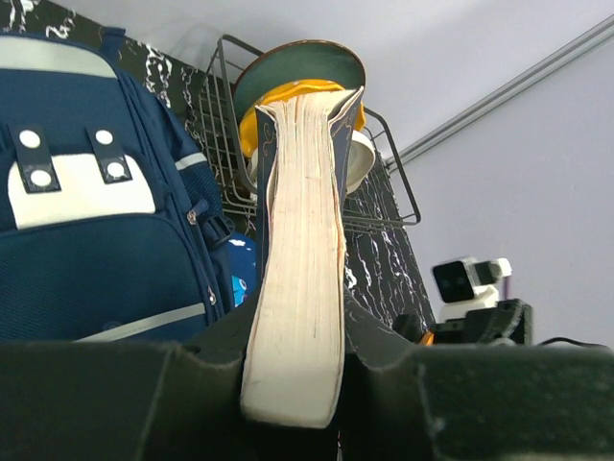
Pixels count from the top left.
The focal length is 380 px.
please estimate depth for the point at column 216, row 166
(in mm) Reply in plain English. Maybe 545 millimeters.
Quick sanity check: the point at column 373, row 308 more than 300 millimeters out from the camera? Yes
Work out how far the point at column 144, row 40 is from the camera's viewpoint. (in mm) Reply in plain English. About 552 millimeters.
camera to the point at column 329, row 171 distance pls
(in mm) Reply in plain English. Estimated at 111 millimeters.
